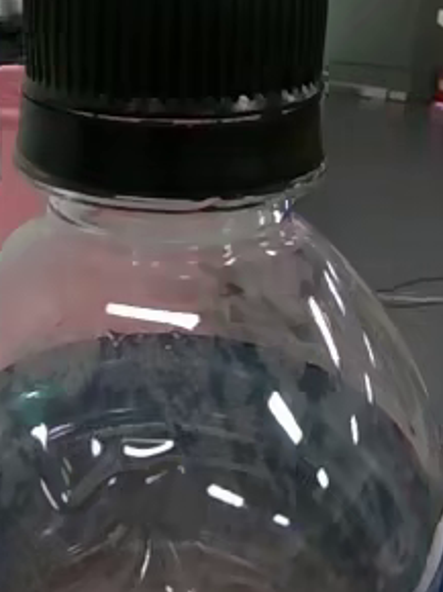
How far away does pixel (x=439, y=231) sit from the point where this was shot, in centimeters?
362.8 centimeters.
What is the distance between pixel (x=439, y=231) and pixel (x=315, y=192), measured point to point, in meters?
0.688 meters.
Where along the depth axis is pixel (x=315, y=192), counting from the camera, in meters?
4.045 meters.
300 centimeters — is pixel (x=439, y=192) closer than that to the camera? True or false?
False.
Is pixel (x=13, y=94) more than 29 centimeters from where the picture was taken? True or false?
True.
